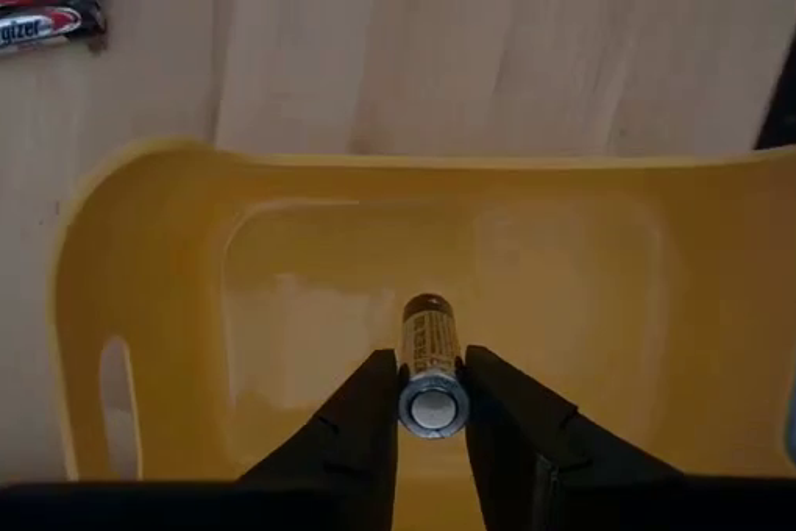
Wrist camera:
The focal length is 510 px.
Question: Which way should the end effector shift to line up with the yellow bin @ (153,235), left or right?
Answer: Hmm, left.

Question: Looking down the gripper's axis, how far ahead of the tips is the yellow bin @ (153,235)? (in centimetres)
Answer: I'd say 4.4 centimetres.

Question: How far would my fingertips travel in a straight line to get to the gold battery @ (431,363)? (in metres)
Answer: approx 0.014 metres

